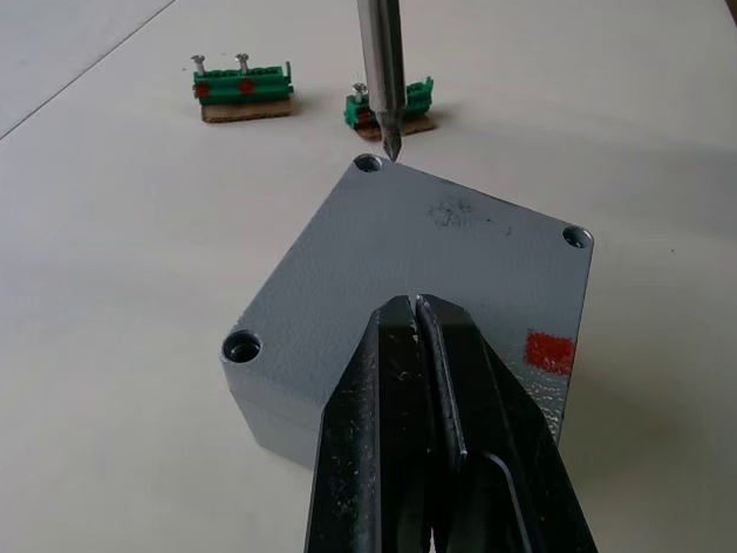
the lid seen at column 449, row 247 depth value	12.0 cm
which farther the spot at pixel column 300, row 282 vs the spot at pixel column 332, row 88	The spot at pixel column 332, row 88
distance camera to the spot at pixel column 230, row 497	12.8 cm
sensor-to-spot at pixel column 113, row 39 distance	26.3 cm
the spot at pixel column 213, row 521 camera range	12.4 cm
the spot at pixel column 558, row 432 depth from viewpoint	8.4 cm
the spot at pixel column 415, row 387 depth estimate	6.7 cm
